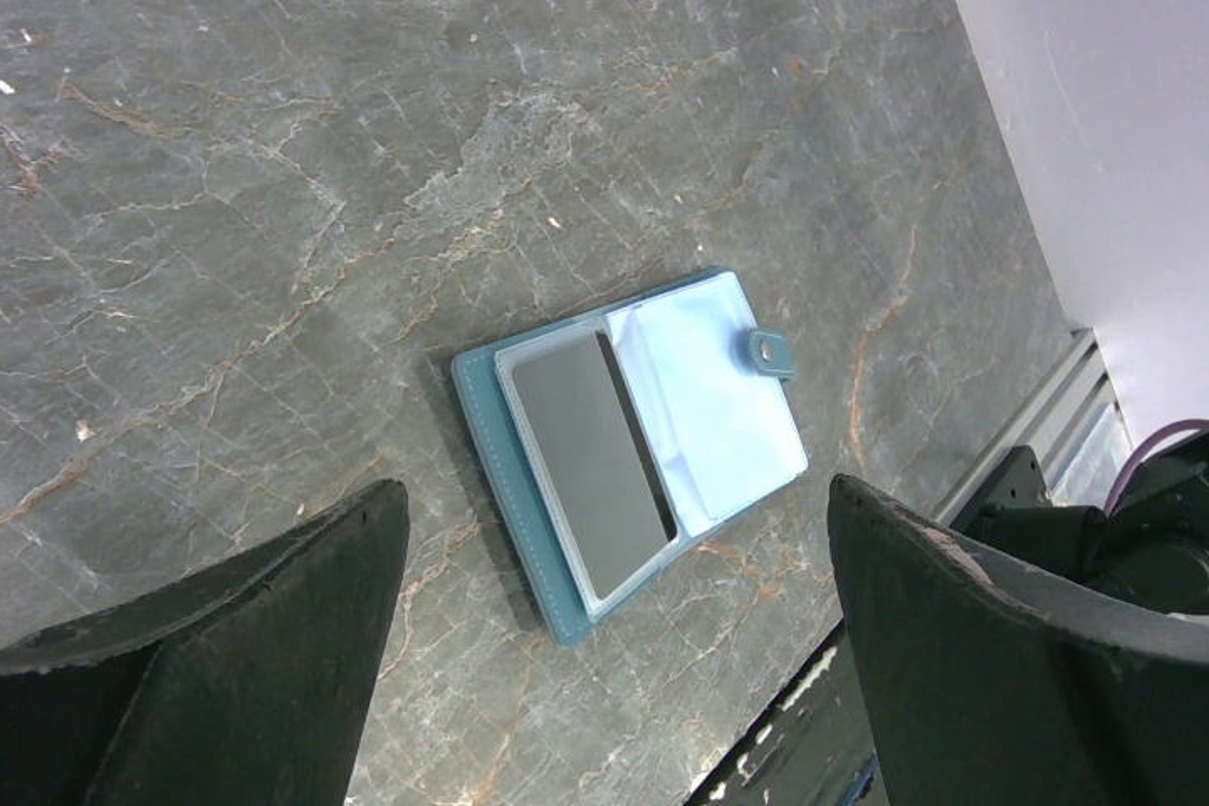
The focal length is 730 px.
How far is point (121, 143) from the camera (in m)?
0.20
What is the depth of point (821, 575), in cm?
35.2
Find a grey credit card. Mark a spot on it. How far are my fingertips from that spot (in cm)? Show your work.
Where the fingertips would meet: at (614, 496), depth ~ 14.9 cm
Grey credit card: at (570, 390), depth ~ 26.1 cm
Forward = object depth - fingertip depth = 26.1 - 14.9 = 11.2 cm
Right of the fingertips ~ -1.8 cm
Down from the fingertips ~ -2.4 cm
Straight-line distance = sqrt(forward**2 + right**2 + down**2) = sqrt(11.2**2 + (-1.8)**2 + (-2.4)**2) = 11.6 cm
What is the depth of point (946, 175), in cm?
50.6
